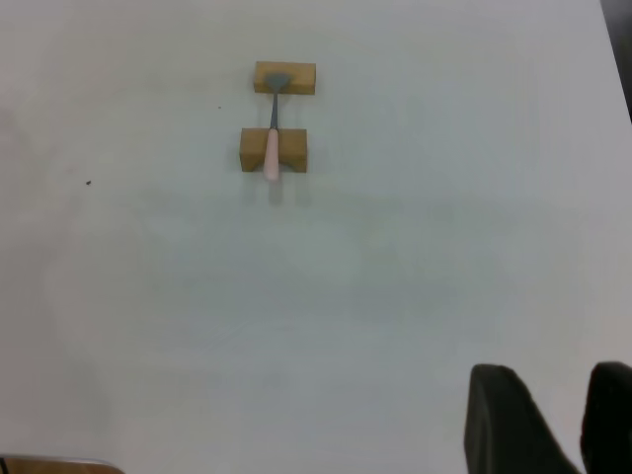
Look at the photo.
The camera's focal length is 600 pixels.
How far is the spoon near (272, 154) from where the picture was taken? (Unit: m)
Approximately 0.529 meters.
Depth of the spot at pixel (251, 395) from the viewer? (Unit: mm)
Approximately 466 millimeters.
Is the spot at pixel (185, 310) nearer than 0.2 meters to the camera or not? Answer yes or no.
No.
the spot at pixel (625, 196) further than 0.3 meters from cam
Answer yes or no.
Yes.
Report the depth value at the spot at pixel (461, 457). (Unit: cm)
Approximately 44.5 centimeters.
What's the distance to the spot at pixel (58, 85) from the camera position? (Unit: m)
Approximately 0.622 meters.
